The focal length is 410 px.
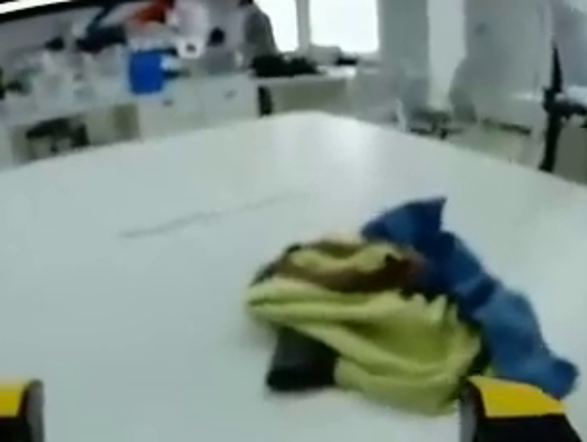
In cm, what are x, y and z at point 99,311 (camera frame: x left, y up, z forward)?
(18.6, -8.9, 36.1)

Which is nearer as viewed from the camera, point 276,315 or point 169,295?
point 276,315

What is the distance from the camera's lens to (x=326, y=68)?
10.723 ft

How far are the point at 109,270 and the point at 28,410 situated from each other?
0.383 meters

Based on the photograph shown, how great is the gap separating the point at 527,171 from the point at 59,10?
6.668 metres

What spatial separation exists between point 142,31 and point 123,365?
627.8 cm

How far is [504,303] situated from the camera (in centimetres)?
29.1

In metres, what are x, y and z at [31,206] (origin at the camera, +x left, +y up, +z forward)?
(0.464, 0.024, 0.628)

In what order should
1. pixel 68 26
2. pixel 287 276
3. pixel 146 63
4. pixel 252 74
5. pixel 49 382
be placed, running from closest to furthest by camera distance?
1. pixel 49 382
2. pixel 287 276
3. pixel 146 63
4. pixel 252 74
5. pixel 68 26

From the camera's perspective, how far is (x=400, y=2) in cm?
397.2

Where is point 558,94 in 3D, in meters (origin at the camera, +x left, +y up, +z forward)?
(-0.621, 0.282, 0.774)

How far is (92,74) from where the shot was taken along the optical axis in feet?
6.993

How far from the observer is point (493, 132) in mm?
4135

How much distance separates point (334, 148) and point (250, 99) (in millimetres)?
1878

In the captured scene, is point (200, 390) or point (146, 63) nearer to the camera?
point (200, 390)

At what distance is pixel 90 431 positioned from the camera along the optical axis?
230mm

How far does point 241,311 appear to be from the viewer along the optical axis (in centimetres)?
36.7

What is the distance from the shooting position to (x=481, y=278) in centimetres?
31.4

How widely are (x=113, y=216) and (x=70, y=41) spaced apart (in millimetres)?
5977

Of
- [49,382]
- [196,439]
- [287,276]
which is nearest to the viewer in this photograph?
[196,439]

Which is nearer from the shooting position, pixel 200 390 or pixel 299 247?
pixel 200 390

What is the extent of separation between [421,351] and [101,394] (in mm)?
237

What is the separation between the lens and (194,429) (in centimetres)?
24.2
